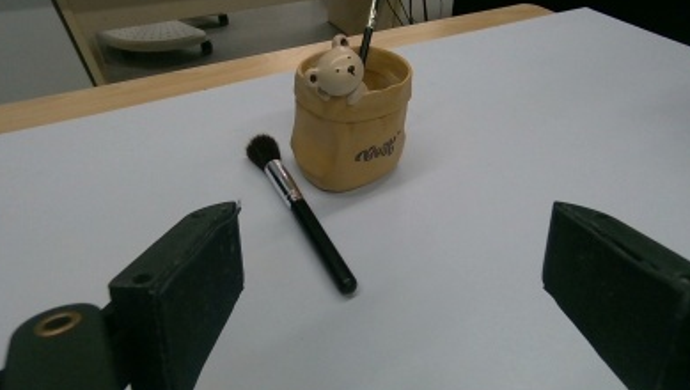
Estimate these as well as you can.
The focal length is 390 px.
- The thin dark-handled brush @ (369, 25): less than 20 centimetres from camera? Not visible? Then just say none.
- no
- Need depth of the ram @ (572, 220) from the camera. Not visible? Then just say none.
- none
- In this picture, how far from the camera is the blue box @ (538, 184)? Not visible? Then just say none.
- none
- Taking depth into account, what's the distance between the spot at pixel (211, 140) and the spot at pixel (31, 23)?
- ~113.3 centimetres
